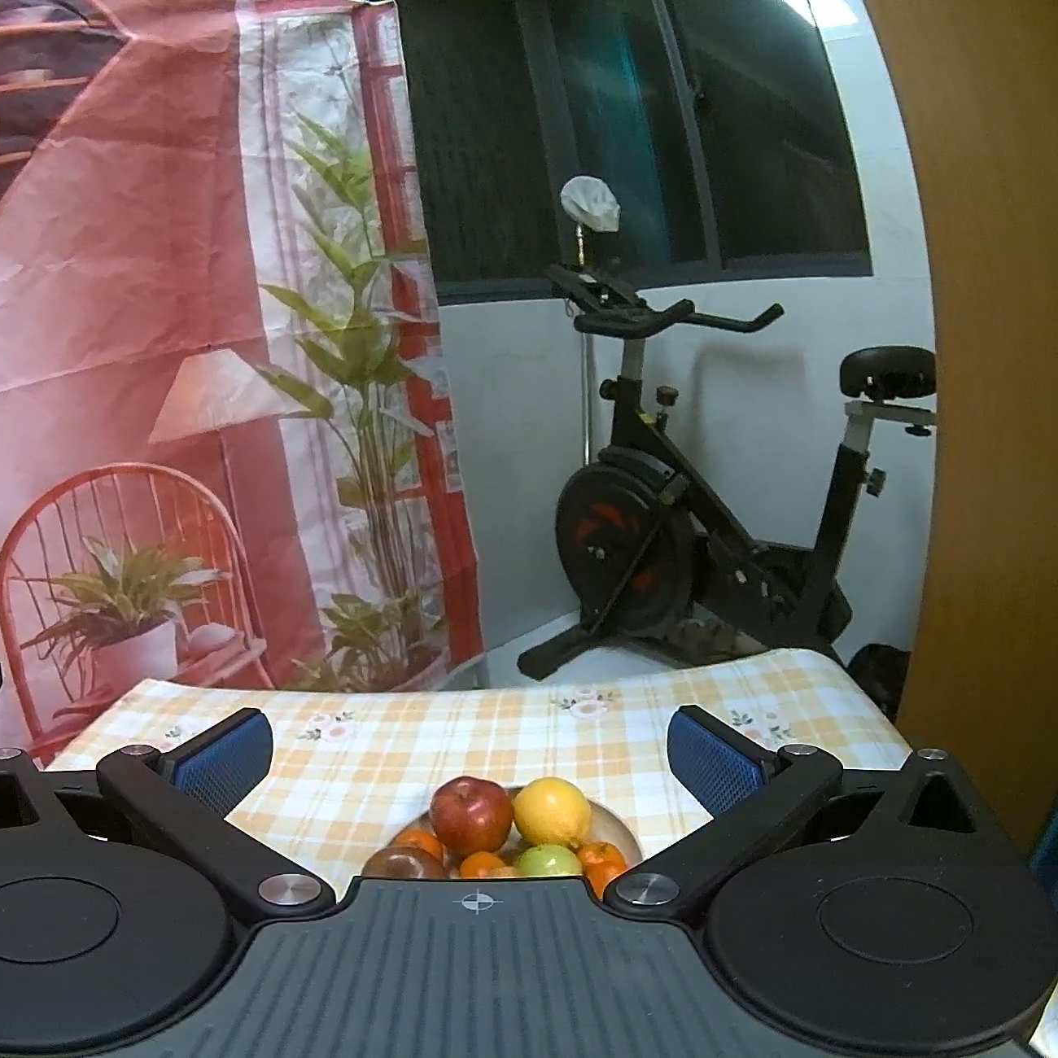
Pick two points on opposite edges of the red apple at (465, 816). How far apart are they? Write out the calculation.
True size: about 6.0 cm
Edges: (430, 824), (512, 807)
Size in the image = sqrt((512 - 430)^2 + (824 - 807)^2) = 84 px
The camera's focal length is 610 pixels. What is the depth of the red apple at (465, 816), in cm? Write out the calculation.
Depth = focal length * true size / size in the image = 610 * 6.0 / 84 = 43.6 cm
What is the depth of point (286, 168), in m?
0.82
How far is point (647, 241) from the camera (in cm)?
163.4
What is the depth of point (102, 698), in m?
0.77
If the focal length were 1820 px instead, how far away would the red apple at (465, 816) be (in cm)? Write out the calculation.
Depth = focal length * true size / size in the image = 1820 * 6.0 / 84 = 130.0 cm
